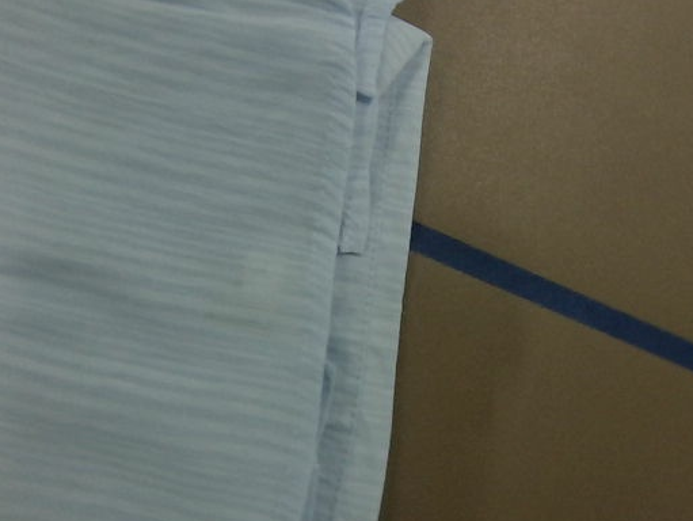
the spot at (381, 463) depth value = 19.9 centimeters
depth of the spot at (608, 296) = 22.4 centimeters
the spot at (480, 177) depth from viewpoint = 21.8 centimeters
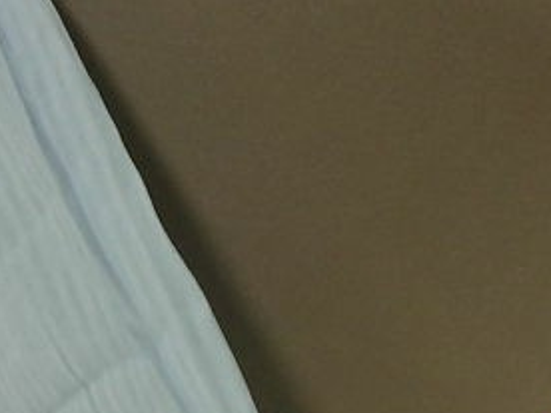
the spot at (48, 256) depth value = 28.9 centimeters
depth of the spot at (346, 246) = 28.6 centimeters
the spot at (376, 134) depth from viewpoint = 28.5 centimeters
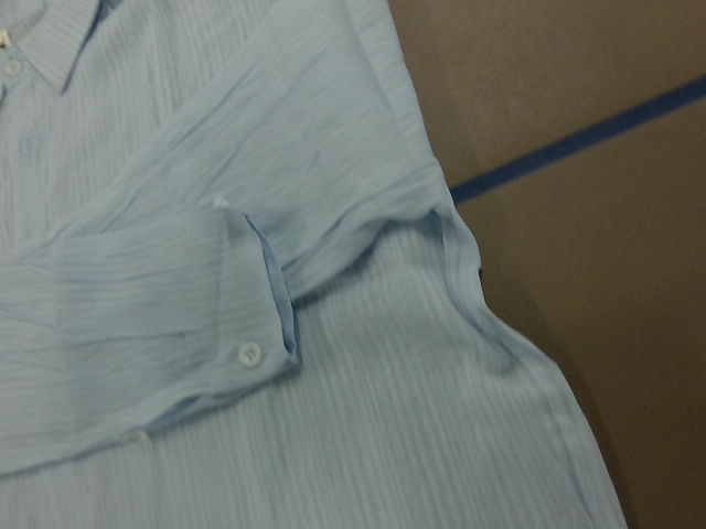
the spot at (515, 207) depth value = 25.2 centimeters
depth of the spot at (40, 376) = 30.9 centimeters
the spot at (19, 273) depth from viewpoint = 33.4 centimeters
